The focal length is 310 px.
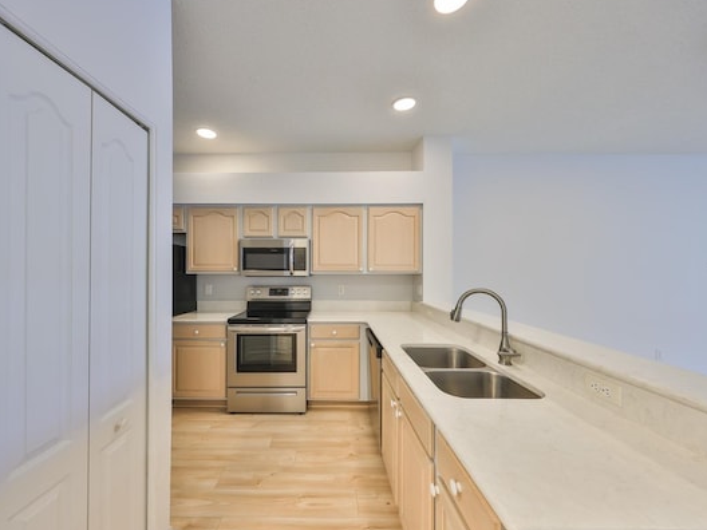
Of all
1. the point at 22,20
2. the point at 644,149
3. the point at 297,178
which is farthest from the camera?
the point at 644,149

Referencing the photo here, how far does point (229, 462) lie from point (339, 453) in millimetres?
787

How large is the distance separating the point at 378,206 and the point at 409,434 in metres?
2.32

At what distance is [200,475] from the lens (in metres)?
1.98

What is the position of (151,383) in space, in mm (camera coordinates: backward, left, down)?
(-1298, 896, 522)

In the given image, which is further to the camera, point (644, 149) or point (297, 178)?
point (644, 149)

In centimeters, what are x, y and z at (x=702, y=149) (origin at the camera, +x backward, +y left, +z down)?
(-393, -392, -132)

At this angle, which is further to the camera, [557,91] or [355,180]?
[355,180]

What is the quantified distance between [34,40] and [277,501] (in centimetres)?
229

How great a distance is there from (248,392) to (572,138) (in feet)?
13.7

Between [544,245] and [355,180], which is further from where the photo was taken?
[544,245]

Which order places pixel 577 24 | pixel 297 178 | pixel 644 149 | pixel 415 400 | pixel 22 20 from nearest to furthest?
pixel 22 20, pixel 415 400, pixel 577 24, pixel 297 178, pixel 644 149

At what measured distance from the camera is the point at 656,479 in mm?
819

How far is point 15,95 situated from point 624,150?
16.7ft

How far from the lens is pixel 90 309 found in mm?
978

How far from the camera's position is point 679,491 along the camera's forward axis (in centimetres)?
78

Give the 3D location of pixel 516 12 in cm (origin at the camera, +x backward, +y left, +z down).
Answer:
(-172, -83, -132)

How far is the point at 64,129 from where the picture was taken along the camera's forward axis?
87 centimetres

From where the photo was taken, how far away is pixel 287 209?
3.23 m

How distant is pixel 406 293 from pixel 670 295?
312cm

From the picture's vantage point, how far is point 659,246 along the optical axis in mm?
4029

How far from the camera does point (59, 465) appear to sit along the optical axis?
0.87 m

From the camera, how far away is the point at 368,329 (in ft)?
8.79
